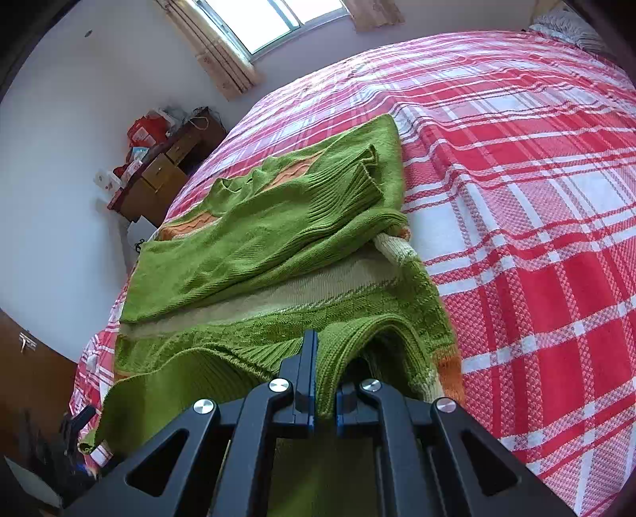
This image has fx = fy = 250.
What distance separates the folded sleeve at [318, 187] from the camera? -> 18.9 centimetres.
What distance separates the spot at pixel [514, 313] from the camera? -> 8.4 centimetres.
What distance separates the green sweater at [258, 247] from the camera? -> 19.2 centimetres.
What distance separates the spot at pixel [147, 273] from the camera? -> 28.9 centimetres.
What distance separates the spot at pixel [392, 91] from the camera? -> 28.6 centimetres.
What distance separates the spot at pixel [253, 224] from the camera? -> 22.1 centimetres.
